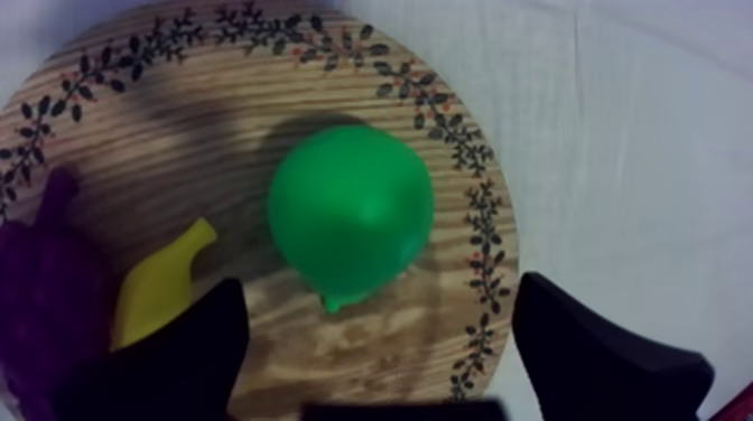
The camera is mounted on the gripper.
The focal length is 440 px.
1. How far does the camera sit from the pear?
Depth: 16.9 cm.
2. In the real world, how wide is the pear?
About 7.1 cm, judging by the image.
